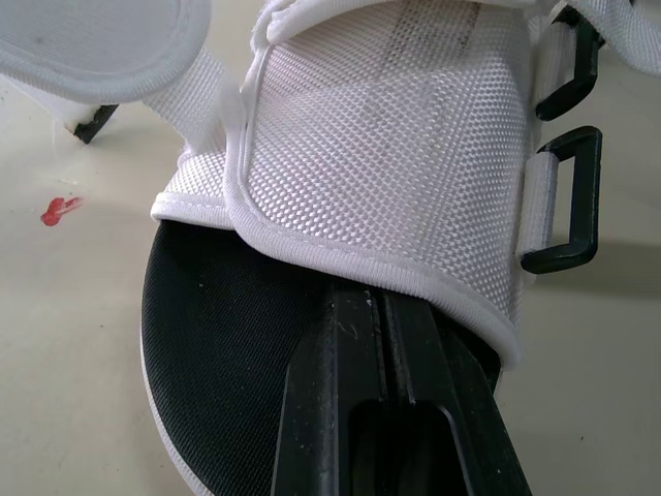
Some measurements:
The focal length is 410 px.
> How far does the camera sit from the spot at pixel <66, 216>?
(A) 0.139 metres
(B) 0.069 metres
A
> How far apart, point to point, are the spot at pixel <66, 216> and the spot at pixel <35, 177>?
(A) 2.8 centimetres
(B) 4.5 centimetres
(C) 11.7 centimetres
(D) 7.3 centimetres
A
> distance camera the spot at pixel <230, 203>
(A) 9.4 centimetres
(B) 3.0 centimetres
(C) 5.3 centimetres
A
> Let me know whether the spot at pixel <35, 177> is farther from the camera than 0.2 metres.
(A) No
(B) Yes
A
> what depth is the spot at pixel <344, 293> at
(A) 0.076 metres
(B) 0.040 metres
A
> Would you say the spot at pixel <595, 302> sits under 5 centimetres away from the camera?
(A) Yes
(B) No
B
